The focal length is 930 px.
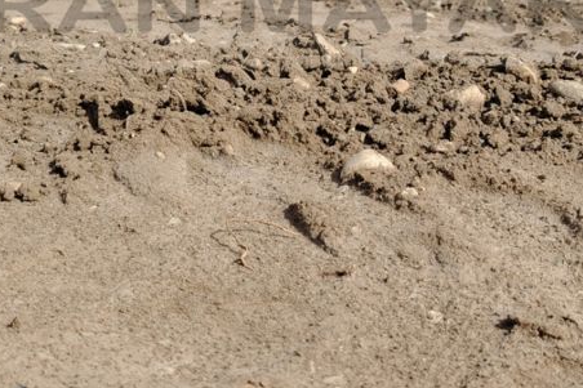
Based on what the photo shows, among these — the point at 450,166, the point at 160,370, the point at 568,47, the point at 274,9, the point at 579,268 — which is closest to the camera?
the point at 160,370

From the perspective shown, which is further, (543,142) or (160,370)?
(543,142)

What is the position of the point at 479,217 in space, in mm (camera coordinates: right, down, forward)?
(640, 77, 3176)

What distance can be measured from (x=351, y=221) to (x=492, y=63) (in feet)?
6.56

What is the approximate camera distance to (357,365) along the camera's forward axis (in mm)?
2420

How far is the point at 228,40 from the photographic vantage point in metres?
5.72

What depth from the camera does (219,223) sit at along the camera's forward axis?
3208mm

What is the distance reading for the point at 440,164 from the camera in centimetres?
350

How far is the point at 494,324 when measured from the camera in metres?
2.58

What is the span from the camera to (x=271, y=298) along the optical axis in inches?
108

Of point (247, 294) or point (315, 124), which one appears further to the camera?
point (315, 124)

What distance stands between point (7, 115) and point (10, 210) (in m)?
1.03

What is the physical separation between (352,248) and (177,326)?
2.22ft

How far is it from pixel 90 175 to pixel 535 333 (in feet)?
5.86

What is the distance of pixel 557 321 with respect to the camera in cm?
257

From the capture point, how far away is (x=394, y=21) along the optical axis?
6.33 m

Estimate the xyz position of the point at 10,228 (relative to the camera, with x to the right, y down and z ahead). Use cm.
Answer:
(-96, 12, 319)

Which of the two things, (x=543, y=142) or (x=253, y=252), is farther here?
(x=543, y=142)

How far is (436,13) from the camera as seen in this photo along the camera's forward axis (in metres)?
6.62

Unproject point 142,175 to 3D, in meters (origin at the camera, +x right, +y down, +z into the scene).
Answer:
(-0.56, -0.07, 3.51)

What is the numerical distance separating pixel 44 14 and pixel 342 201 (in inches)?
156

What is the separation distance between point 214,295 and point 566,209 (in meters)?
1.27

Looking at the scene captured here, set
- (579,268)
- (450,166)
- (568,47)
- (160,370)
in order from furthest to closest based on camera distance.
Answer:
(568,47) > (450,166) > (579,268) > (160,370)
